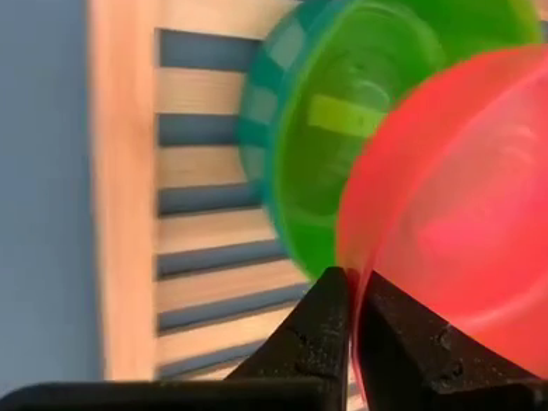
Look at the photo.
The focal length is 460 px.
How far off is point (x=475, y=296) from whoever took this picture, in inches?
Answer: 5.5in.
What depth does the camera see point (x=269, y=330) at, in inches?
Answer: 8.4in.
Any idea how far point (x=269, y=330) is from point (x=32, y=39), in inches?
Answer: 5.8in.
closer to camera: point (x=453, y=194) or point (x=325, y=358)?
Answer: Point (x=325, y=358).
